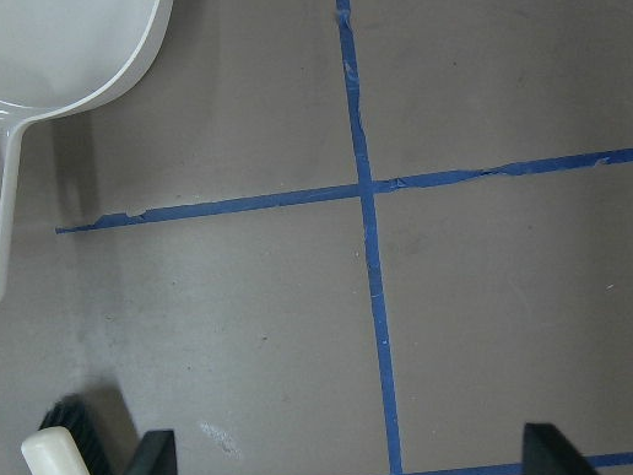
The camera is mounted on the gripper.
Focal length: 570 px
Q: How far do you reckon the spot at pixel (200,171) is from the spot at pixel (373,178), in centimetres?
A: 13.5 centimetres
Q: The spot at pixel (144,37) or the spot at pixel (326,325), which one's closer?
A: the spot at pixel (144,37)
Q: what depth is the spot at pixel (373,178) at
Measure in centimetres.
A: 44.1 centimetres
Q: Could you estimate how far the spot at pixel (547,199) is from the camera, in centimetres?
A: 43.9 centimetres
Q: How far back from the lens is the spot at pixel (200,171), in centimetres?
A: 44.4 centimetres
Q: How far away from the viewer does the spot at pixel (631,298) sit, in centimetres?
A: 44.6 centimetres
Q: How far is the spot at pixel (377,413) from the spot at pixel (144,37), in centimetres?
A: 33.4 centimetres
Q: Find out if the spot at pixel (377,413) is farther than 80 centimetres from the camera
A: no
